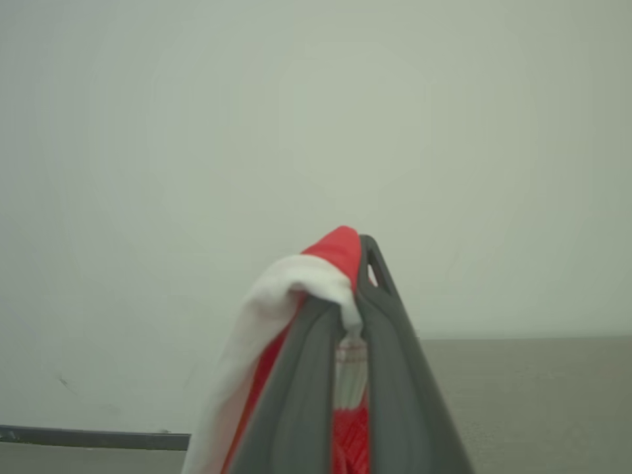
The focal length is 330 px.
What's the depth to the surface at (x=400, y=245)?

54.6 centimetres

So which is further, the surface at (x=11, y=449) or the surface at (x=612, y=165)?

The surface at (x=11, y=449)

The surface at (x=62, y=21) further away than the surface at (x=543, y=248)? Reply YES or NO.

NO

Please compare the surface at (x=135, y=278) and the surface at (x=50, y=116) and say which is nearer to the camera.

The surface at (x=50, y=116)

